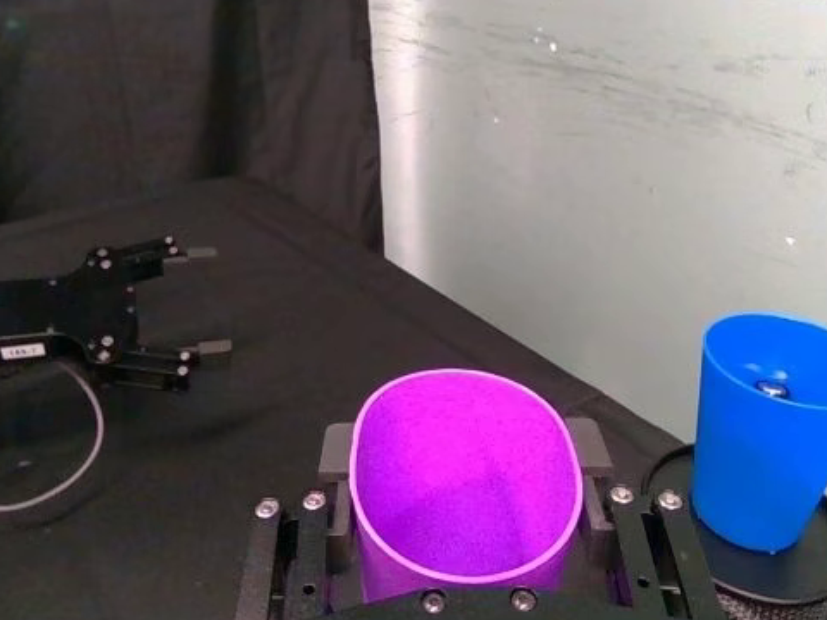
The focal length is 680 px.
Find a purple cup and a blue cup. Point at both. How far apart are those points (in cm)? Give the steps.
Purple cup: at (467, 493), depth ≈ 16.9 cm
Blue cup: at (758, 467), depth ≈ 25.4 cm
Difference in the image plane ≈ 11.9 cm
Depth difference = 25.4 - 16.9 = 8.5 cm
Distance = √(difference in the image plane² + depth difference²) = √(11.9² + 8.5²) = 14.6 cm
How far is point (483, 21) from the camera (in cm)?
90.5
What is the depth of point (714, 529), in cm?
28.3
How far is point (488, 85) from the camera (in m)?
0.928
